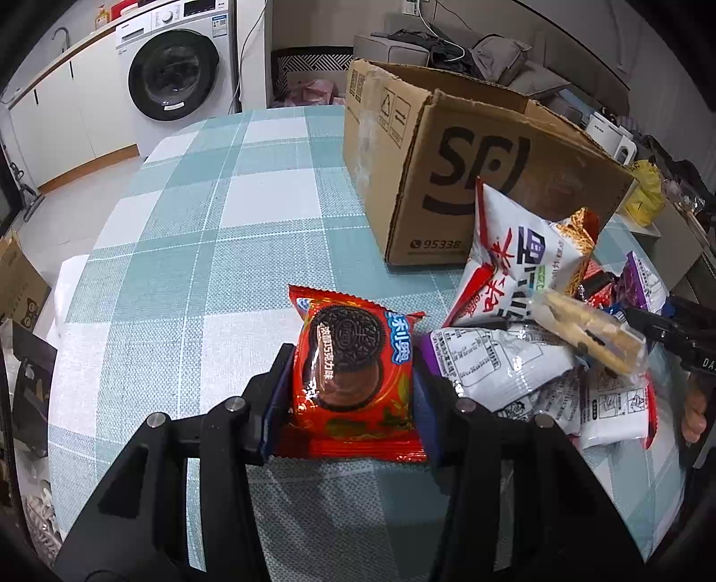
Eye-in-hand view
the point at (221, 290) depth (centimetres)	18.2
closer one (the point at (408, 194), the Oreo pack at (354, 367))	Oreo pack at (354, 367)
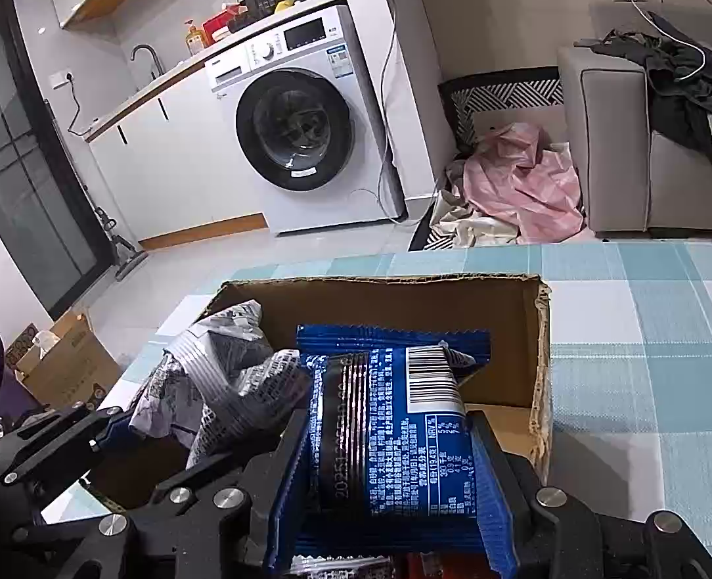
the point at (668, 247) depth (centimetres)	32.9
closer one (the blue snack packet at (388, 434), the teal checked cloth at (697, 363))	blue snack packet
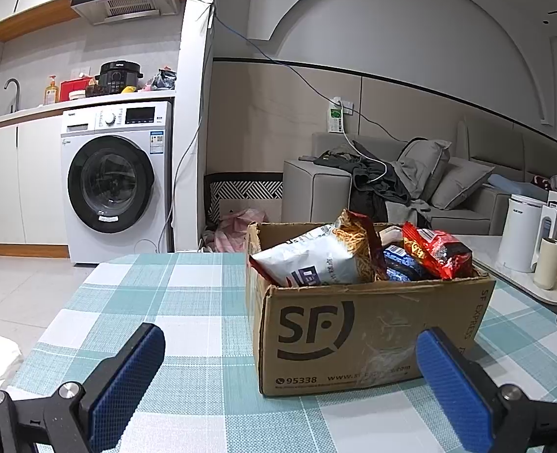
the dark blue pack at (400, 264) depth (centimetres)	28.1
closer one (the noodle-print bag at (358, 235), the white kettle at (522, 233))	noodle-print bag
